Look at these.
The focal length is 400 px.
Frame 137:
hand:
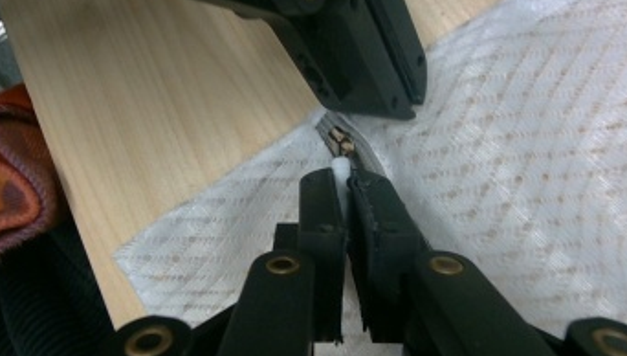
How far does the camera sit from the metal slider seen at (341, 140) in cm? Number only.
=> 11.7
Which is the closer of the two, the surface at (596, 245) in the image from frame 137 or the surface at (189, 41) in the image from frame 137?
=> surface at (596, 245) in the image from frame 137
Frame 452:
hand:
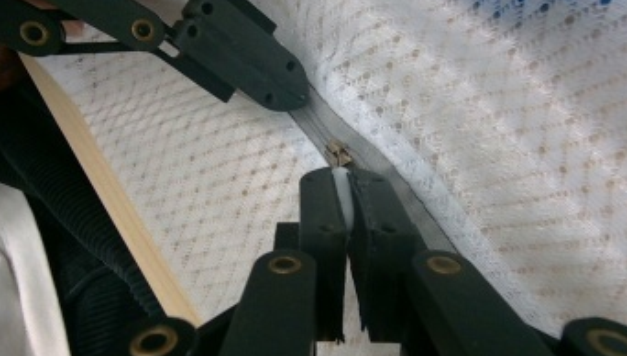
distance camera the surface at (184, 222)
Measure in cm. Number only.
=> 14.8
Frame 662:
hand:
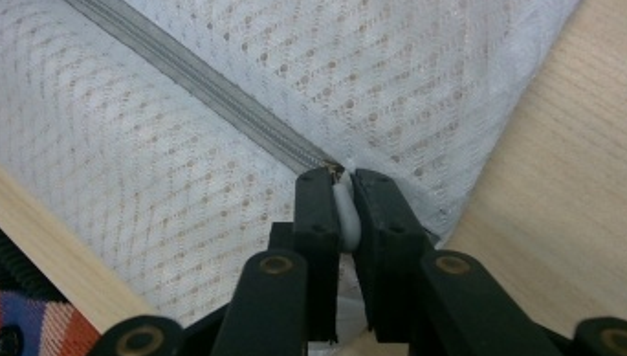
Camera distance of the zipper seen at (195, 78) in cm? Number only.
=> 12.1
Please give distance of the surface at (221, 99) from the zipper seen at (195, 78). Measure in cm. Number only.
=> 1.1
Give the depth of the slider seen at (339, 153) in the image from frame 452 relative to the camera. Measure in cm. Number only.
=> 11.6
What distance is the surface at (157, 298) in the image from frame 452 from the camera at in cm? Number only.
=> 15.5
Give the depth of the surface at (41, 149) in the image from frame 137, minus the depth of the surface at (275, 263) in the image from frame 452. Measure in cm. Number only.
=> 8.2
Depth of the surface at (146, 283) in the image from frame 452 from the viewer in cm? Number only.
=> 15.7
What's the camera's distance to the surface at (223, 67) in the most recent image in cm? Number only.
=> 11.4
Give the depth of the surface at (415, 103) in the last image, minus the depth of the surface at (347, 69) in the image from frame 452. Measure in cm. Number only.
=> -3.1
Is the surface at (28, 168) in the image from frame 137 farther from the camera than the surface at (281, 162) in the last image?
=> yes
